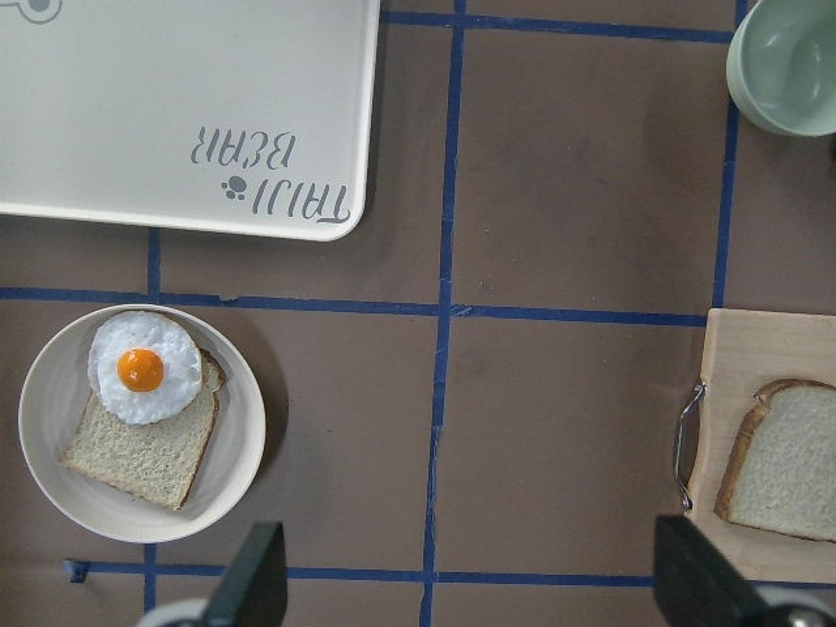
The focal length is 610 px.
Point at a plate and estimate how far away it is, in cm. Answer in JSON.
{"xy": [56, 388], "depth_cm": 50.0}
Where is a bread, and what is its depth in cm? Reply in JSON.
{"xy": [779, 486], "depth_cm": 51.7}
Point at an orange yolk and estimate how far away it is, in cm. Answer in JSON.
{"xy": [140, 365], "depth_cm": 47.5}
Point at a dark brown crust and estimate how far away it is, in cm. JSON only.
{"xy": [759, 412], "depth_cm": 51.0}
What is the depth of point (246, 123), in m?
0.494
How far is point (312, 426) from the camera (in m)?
0.520
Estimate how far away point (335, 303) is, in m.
0.512
